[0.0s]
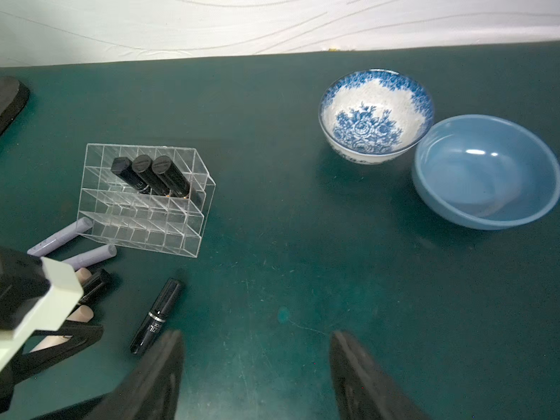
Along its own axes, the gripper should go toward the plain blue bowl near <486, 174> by 26.1 cm to the right and 0.0 cm up.
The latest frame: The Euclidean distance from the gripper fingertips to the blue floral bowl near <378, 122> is 30.8 cm.
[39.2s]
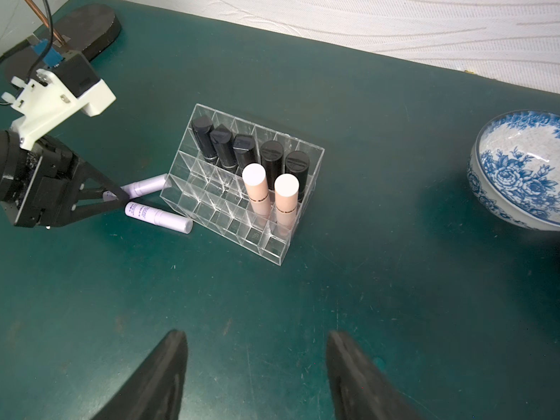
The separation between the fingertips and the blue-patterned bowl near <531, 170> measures 34.7 cm.
